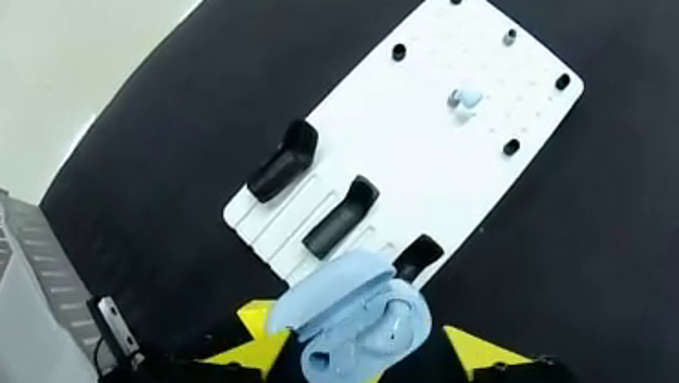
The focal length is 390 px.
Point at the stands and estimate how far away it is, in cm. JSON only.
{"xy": [348, 204], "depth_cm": 27.9}
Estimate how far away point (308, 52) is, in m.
0.321
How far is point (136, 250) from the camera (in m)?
0.307
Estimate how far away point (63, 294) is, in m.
0.264
